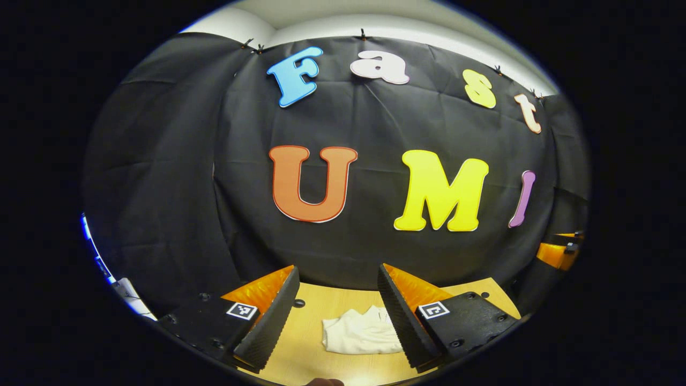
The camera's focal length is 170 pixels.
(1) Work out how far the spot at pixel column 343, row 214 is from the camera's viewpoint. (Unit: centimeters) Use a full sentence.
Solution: Seen from the camera, the spot at pixel column 343, row 214 lies at a depth of 45.0 centimeters.
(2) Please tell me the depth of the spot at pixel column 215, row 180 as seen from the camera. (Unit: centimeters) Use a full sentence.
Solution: The spot at pixel column 215, row 180 lies at roughly 45.6 centimeters from the camera.
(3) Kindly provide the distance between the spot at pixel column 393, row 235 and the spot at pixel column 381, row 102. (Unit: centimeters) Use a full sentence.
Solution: The distance of the spot at pixel column 393, row 235 from the spot at pixel column 381, row 102 is about 40.6 centimeters.
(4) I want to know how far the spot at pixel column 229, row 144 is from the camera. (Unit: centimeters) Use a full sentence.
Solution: In camera coordinates, the spot at pixel column 229, row 144 has a depth of 43.4 centimeters.
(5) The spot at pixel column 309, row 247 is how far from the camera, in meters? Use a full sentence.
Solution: Seen from the camera, the spot at pixel column 309, row 247 lies at a depth of 0.481 meters.
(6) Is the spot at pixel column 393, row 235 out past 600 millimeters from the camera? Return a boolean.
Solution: false
